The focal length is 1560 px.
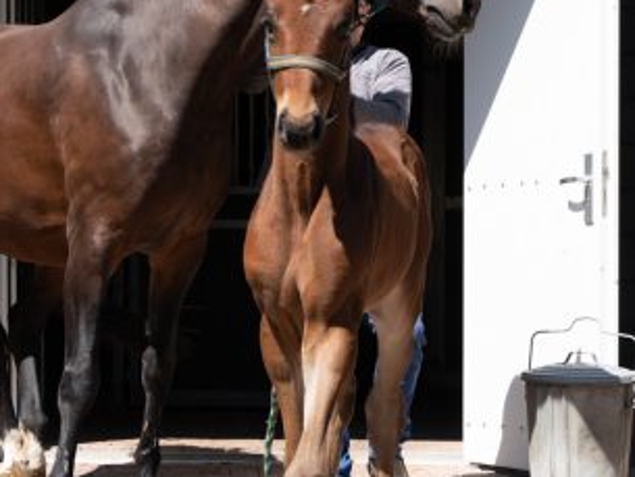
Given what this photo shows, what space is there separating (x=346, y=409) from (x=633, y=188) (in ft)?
12.8

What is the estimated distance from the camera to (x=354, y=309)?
12.7ft

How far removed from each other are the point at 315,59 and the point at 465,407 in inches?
172

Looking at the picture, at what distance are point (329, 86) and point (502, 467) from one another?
166 inches

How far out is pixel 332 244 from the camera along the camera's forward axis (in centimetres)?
380

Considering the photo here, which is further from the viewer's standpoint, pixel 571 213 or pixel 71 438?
pixel 571 213

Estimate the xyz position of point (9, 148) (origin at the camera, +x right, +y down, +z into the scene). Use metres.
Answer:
(-1.21, -0.35, 6.31)

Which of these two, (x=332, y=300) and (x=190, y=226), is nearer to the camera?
(x=332, y=300)

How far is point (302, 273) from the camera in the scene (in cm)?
383

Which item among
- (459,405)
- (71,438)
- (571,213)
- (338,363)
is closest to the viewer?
(338,363)

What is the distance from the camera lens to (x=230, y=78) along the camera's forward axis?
19.1 ft

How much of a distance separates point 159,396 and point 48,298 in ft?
3.37

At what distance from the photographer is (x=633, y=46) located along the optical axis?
7.52 m

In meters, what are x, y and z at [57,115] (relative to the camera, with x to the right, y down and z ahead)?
(-0.98, -0.47, 6.07)

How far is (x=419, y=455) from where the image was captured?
7.71 meters

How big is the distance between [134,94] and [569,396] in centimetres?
220

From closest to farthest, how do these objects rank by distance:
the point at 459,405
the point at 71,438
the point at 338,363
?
the point at 338,363 < the point at 71,438 < the point at 459,405

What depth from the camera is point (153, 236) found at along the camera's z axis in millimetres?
5900

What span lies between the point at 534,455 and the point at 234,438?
234 centimetres

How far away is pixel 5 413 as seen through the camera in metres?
7.21

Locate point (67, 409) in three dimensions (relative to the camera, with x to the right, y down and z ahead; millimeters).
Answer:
(-894, 615, 5703)

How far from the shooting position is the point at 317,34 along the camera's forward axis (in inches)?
134
